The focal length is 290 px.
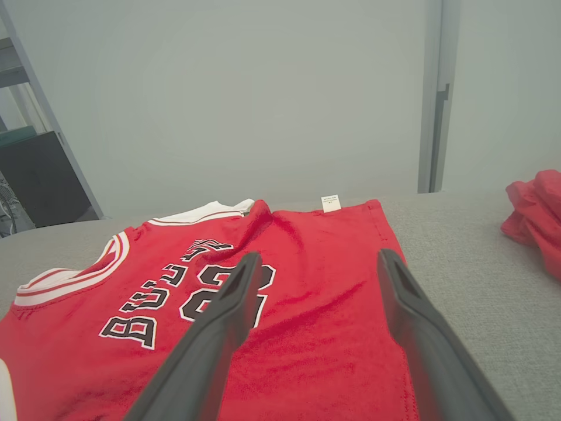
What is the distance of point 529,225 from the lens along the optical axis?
253 mm

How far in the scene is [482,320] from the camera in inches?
8.08

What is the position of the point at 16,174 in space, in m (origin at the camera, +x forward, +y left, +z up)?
(1.423, 1.184, 0.158)

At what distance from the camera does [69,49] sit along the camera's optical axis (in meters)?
0.760

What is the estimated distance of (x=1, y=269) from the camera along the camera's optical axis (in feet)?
1.441

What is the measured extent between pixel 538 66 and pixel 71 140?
1.168 meters

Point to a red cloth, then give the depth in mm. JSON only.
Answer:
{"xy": [304, 328], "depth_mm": 225}

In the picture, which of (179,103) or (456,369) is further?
(179,103)

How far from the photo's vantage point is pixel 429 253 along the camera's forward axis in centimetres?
29.1

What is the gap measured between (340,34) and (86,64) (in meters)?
0.610

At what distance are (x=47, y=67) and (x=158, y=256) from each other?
0.729 m

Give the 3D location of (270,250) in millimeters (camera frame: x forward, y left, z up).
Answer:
(340, 12, -48)

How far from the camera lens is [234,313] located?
7.9cm

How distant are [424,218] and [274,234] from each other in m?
0.200

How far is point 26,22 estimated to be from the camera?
75.2 cm

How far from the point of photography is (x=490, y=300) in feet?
0.722

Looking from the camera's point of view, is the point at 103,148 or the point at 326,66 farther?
the point at 103,148

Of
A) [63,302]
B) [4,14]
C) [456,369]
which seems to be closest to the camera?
[456,369]
